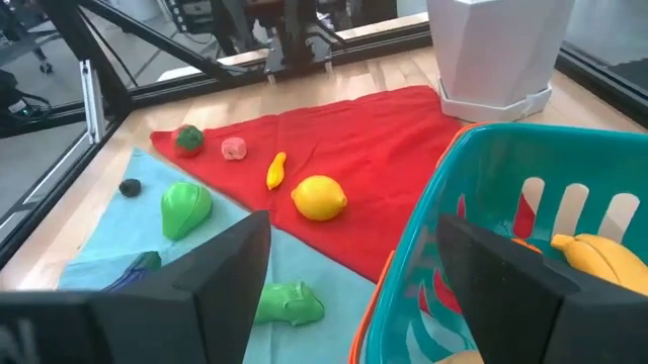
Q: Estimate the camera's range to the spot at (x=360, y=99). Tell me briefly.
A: Roughly 49 cm from the viewpoint.
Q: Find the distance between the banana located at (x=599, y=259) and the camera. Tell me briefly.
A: About 21 cm from the camera.
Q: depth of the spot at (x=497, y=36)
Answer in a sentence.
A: I'd estimate 32 cm.
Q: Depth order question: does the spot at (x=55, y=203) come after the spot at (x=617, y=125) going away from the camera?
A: Yes
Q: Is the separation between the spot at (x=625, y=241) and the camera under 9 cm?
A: No
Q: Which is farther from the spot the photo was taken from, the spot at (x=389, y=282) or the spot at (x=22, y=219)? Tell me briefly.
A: The spot at (x=22, y=219), I'd say.
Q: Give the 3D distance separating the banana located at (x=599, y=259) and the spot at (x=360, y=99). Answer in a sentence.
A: My estimate is 35 cm.
